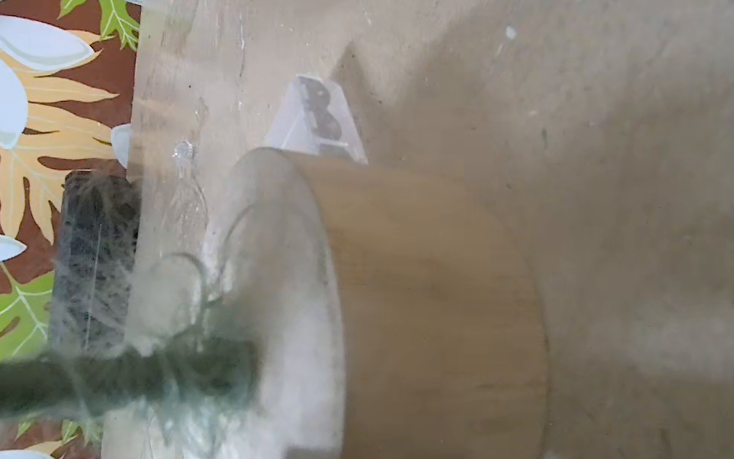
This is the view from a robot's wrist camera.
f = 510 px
[INFO] larger camera distance the point at x=415, y=32 or the point at x=606, y=444: point at x=415, y=32
[INFO] the point at x=516, y=134 or the point at x=17, y=322 farther away: point at x=17, y=322
[INFO] the point at x=278, y=248 depth (centimeters): 10.4
[INFO] depth of the point at x=55, y=60 (centimeters): 66.1
[INFO] camera range to the point at x=53, y=158 (centimeters): 66.1
